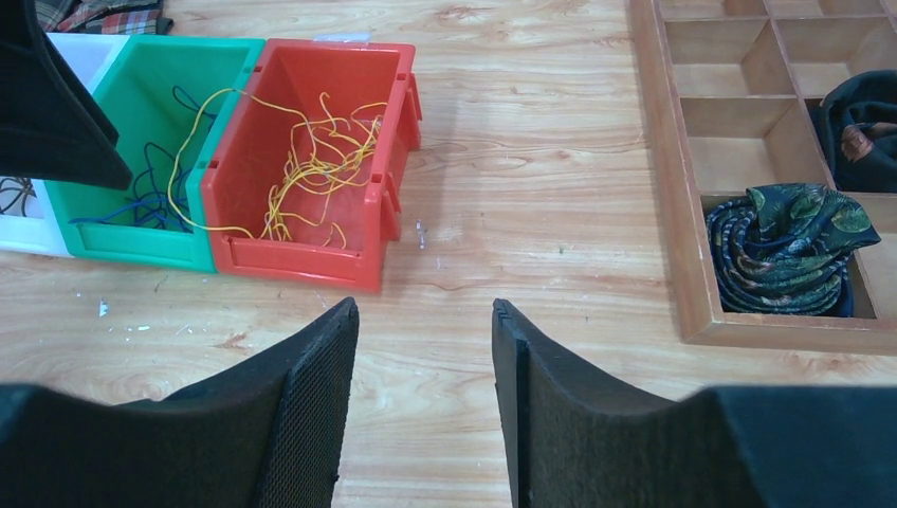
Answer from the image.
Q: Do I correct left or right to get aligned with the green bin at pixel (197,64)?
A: Left for the green bin at pixel (197,64).
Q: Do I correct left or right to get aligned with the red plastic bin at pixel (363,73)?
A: Left for the red plastic bin at pixel (363,73).
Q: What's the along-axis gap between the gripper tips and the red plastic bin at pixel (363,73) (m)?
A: The red plastic bin at pixel (363,73) is 0.258 meters ahead.
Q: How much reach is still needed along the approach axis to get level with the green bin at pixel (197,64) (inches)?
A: 11.0 inches along the approach axis.
